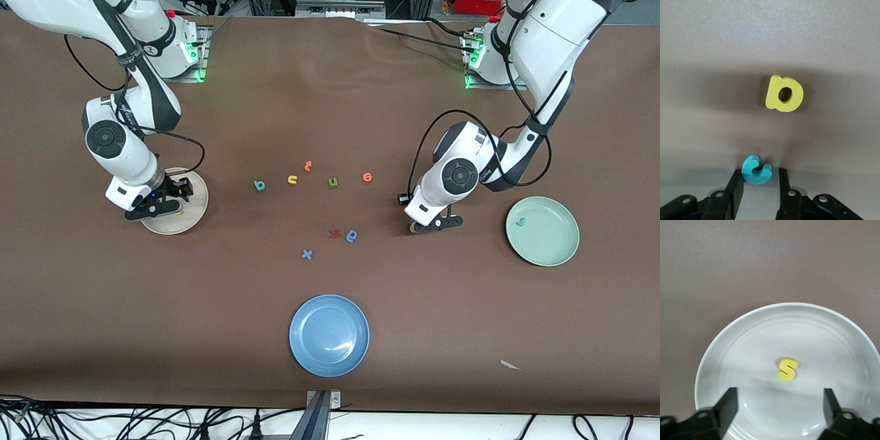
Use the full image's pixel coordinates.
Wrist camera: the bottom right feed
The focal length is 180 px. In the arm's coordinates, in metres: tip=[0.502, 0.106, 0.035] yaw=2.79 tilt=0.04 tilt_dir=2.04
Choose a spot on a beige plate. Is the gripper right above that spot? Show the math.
Beige plate: at (737, 352)
Going straight down, the gripper lands at: (782, 380)
Offset right in the picture ≈ -0.048 m
Offset up in the picture ≈ 0.034 m
Picture right, in the arm's axes = (cos(yaw), sin(yaw)) = (cos(2.79), sin(2.79)) = (-0.939, 0.344)
Picture up, in the arm's axes = (-sin(yaw), cos(yaw)) = (-0.344, -0.939)
Move = offset right × picture right + offset up × picture up = -0.048 × (-0.939, 0.344) + 0.034 × (-0.344, -0.939) = (0.033, -0.048) m
Goal = tip + move = (0.502, 0.106) + (0.033, -0.048) = (0.535, 0.058) m
Distance to move = √(0.033² + (-0.048)²) = 0.058 m
Lined up (within 0.02 m)? 0.058 ≥ 0.02, so no
